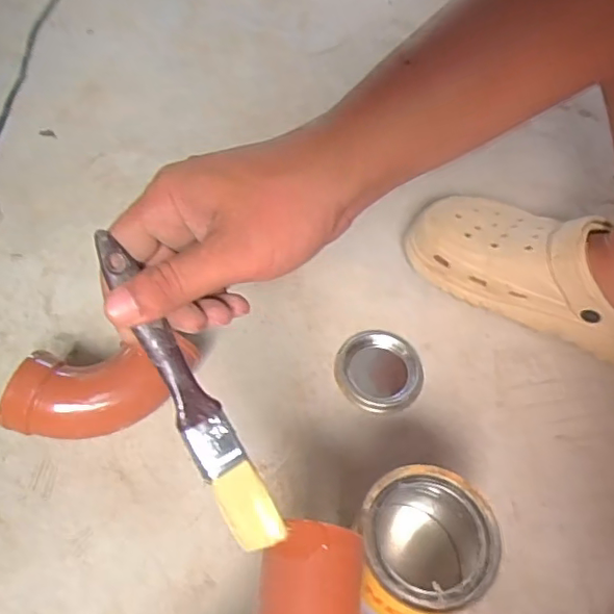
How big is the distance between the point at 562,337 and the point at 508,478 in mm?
148

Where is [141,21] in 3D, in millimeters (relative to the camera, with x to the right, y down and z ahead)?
(-229, -394, 810)

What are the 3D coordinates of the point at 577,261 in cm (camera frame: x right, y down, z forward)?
(22.5, -3.8, 48.8)

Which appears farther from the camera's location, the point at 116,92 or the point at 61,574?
the point at 116,92

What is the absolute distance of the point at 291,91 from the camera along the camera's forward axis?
72.4 centimetres

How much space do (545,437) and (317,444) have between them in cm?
19.3

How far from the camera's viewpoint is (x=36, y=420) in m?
0.433

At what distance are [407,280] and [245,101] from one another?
0.304 meters

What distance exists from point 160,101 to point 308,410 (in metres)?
0.432

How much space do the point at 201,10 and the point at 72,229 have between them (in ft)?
1.454

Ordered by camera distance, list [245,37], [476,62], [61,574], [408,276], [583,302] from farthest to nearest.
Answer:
[245,37]
[408,276]
[583,302]
[61,574]
[476,62]

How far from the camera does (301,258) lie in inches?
10.98

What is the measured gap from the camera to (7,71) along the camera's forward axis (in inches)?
28.26

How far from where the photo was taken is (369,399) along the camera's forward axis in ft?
1.632

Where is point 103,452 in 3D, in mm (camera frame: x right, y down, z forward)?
(-159, 113, 458)

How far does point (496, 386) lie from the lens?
0.520 meters

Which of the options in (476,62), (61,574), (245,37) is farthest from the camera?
(245,37)

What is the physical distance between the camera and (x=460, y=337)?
1.802 ft

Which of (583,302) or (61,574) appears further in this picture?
(583,302)

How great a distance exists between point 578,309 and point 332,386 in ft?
0.727

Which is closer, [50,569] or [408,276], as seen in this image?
[50,569]

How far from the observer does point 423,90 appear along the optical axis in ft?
0.864

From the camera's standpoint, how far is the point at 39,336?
0.510 metres
